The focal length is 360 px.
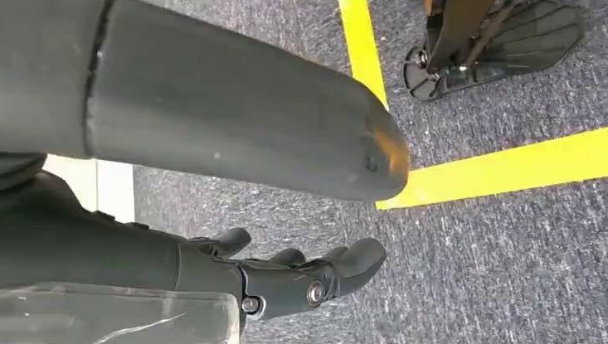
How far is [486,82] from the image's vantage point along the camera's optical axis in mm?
550

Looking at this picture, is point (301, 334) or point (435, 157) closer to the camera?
point (435, 157)

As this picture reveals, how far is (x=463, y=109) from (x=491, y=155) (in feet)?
0.281

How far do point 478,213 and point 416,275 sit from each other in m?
0.149

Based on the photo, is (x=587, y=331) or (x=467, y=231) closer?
(x=587, y=331)

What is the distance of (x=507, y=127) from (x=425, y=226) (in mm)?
200

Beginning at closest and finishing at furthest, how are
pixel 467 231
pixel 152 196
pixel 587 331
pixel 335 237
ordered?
1. pixel 587 331
2. pixel 467 231
3. pixel 335 237
4. pixel 152 196

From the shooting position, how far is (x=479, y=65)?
0.544 meters

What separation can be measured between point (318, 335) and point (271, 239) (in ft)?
0.765

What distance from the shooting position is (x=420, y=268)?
2.034 feet

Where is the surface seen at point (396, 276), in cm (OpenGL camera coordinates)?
(16.4, -18.6, -64.8)

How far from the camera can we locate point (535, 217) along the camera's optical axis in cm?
51.4

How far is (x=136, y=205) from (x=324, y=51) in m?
0.980

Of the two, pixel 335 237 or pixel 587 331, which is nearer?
pixel 587 331

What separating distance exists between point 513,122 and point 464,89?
0.284ft

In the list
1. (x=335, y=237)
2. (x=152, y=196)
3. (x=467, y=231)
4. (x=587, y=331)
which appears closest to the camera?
(x=587, y=331)

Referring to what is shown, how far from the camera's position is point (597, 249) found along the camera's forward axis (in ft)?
1.542

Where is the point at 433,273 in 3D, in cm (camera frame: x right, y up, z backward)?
(21.4, -16.9, -60.6)

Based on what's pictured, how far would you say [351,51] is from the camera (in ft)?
2.365

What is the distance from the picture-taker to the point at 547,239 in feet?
1.653

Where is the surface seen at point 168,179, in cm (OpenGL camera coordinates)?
(-45.6, -2.5, -118.8)

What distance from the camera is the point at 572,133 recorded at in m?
0.489

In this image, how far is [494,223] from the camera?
0.547 meters
